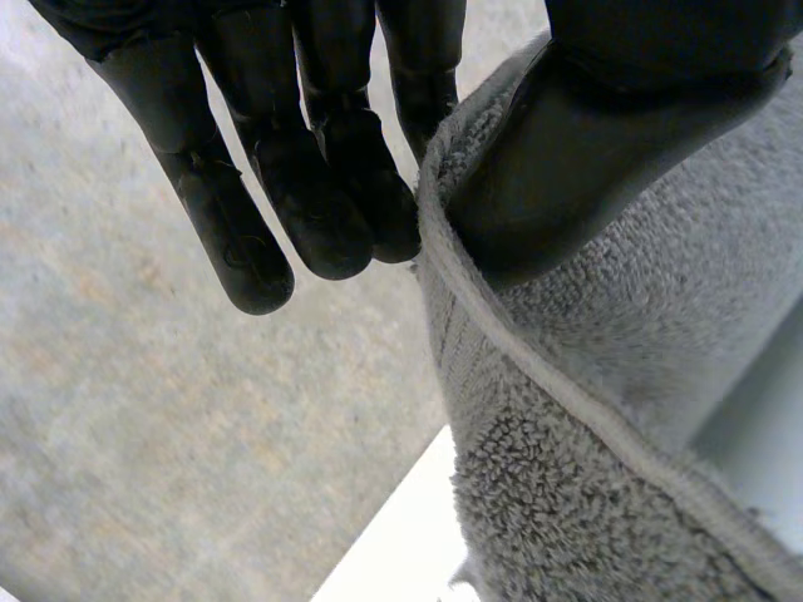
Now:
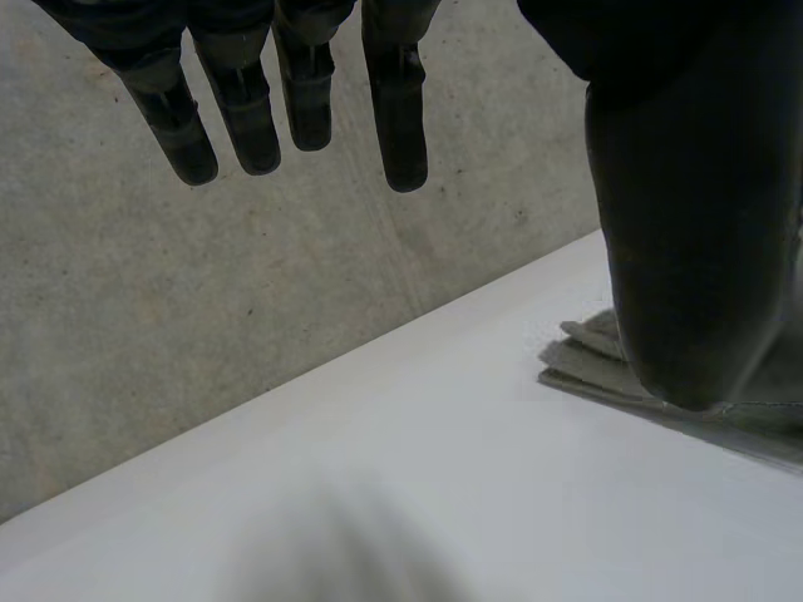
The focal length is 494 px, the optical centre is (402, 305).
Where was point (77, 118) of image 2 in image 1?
[148, 321]
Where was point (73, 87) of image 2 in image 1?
[135, 297]
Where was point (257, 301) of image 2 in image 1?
[358, 407]
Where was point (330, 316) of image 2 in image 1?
[424, 391]
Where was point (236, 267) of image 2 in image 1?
[328, 386]
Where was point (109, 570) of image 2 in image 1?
out of view
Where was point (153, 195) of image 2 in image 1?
[235, 356]
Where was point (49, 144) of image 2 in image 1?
[136, 354]
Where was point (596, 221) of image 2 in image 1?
hidden
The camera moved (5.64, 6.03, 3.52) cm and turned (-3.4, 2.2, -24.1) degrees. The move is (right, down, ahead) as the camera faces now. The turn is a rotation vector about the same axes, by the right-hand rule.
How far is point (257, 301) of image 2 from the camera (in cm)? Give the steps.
In image 1: (358, 407)
Lens distortion: small
Without the rotation = (358, 407) rotated by (3.4, -2.2, 24.1) degrees = (308, 348)
Shift in x = 308 - 257 = 51 px
Pixels from centre = 308 - 402 = -94 px
Depth = (focal length * move right - pixels from centre * move ahead) / shift = (494 * 5.64 - (-94) * 3.52) / 51 = (2786.16 - (-330.88)) / 51 = 3117.04 / 51 = 61.1 cm
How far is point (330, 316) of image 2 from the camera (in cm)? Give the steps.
In image 1: (424, 391)
Lens distortion: small
Without the rotation = (424, 391) rotated by (3.4, -2.2, 24.1) degrees = (375, 359)
Shift in x = 375 - 330 = 45 px
Pixels from centre = 375 - 402 = -27 px
Depth = (focal length * move right - pixels from centre * move ahead) / shift = (494 * 5.64 - (-27) * 3.52) / 45 = (2786.16 - (-95.04)) / 45 = 2881.2 / 45 = 64.0 cm
